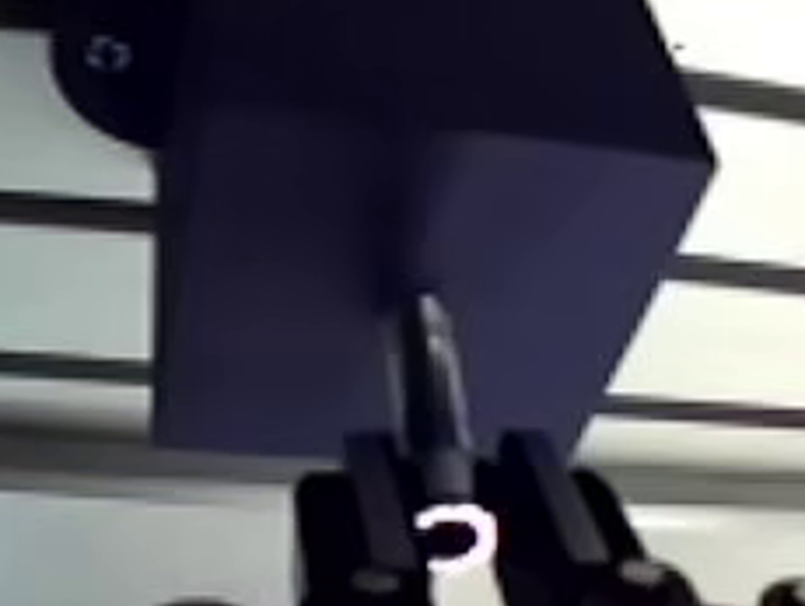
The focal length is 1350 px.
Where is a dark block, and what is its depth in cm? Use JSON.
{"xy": [435, 127], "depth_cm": 17.7}
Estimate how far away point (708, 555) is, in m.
0.37
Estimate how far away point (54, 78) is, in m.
0.26
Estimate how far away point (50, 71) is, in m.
0.25
